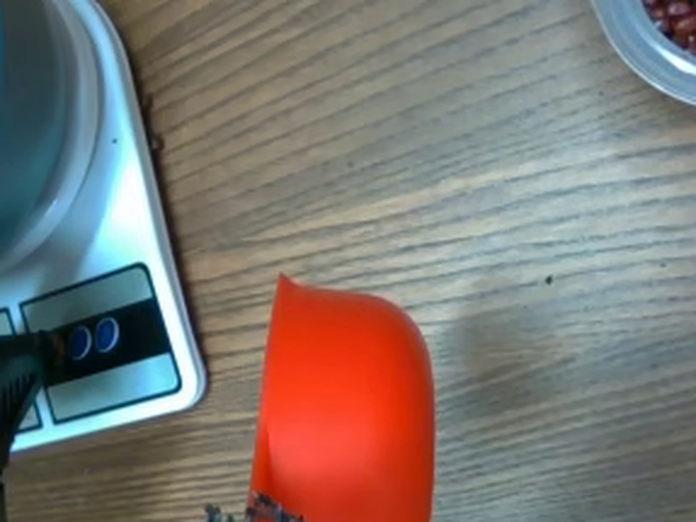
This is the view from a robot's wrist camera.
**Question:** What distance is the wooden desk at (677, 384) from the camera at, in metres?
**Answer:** 0.278 m.

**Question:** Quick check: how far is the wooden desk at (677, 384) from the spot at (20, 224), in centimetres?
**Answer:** 24.8 cm.

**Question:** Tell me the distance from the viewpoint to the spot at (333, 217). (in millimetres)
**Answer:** 317 mm.

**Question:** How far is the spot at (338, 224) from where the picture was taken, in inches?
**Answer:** 12.5 in.

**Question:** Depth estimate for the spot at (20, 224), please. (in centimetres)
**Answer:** 30.0 cm.

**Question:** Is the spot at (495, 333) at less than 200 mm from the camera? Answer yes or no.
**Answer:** No.

